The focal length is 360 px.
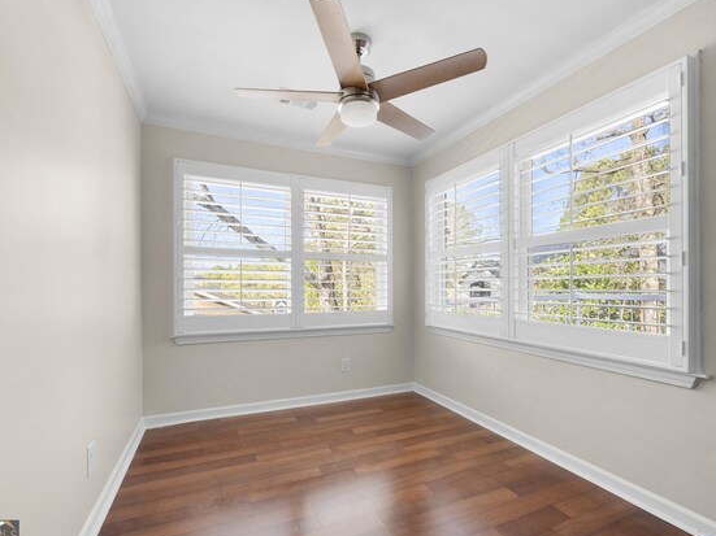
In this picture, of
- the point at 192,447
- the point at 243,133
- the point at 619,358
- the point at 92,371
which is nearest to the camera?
the point at 92,371

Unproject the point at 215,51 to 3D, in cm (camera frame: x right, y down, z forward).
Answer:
(-85, -128, 215)

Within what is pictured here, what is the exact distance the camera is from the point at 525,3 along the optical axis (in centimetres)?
182

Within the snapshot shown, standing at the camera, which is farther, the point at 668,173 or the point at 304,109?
the point at 304,109

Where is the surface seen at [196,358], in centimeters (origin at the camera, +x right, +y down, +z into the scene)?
(-136, 76, 303)

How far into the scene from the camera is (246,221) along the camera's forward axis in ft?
10.5

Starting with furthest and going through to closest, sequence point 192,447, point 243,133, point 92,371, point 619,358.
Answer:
1. point 243,133
2. point 192,447
3. point 619,358
4. point 92,371

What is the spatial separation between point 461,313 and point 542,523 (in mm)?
1673

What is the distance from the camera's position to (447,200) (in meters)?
3.45

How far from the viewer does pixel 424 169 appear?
3.79 m

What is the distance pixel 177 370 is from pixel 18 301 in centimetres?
210

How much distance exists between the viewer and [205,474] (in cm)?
221

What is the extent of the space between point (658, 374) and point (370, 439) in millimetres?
1804

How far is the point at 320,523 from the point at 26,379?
55.3 inches

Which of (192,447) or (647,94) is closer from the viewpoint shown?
(647,94)

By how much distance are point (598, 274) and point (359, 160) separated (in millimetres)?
2390

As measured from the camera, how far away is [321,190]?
3.52 m

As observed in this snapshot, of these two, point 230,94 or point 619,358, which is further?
point 230,94

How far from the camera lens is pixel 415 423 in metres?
2.99

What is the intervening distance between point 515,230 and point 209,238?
2.44 metres

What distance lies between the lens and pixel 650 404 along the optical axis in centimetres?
190

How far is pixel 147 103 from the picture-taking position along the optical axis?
8.99 feet

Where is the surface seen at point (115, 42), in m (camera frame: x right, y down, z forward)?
(-1.34, -1.24, 1.99)
